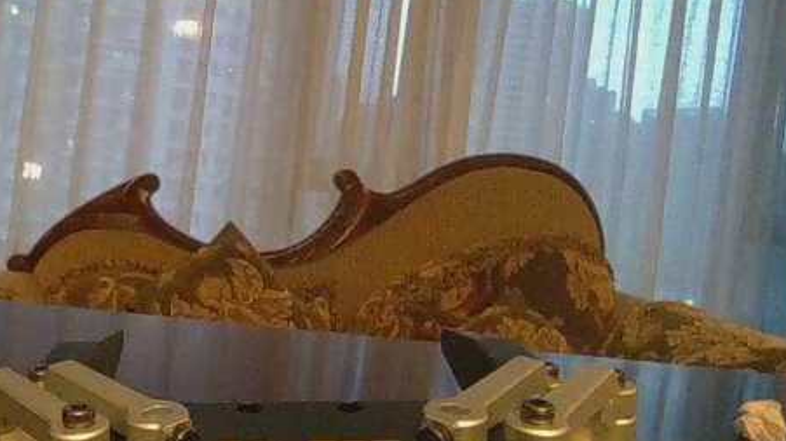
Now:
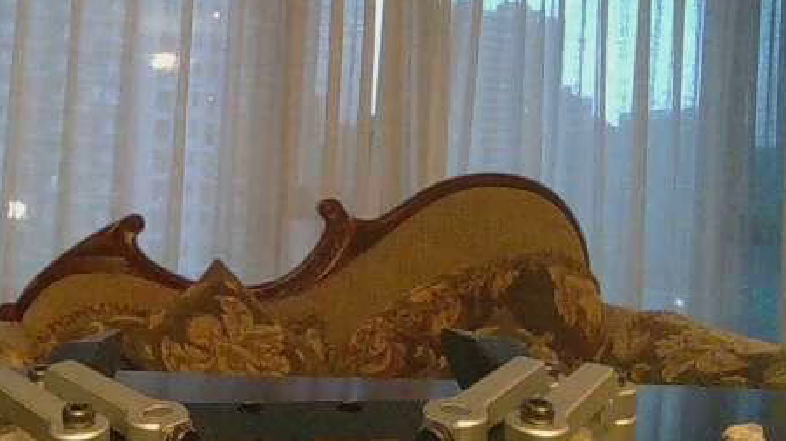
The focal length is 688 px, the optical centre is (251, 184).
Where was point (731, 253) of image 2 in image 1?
[749, 252]
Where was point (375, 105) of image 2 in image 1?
[398, 81]
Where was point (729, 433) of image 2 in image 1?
[745, 408]
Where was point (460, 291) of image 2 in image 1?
[473, 269]
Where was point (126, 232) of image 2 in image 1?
[141, 190]
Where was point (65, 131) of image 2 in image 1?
[85, 89]
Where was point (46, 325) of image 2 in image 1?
[57, 276]
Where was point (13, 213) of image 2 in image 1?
[28, 173]
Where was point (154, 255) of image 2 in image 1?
[167, 217]
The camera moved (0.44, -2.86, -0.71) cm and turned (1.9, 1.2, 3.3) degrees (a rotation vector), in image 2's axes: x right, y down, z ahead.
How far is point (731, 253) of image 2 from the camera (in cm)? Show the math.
In image 1: (749, 252)
Lens distortion: small
With the camera's turn undone = (749, 252) rotated by (-1.9, -1.2, -3.3) degrees = (733, 246)
Shift in y = 246 - 253 = -7 px, too small to triangulate
Depth ≈ 279.2 cm
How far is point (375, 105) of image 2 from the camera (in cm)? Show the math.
In image 1: (398, 81)
Lens distortion: small
With the camera's turn undone = (398, 81) rotated by (-1.9, -1.2, -3.3) degrees = (377, 97)
Shift in y = 97 - 105 = -8 px, too small to triangulate
Depth ≈ 258.6 cm
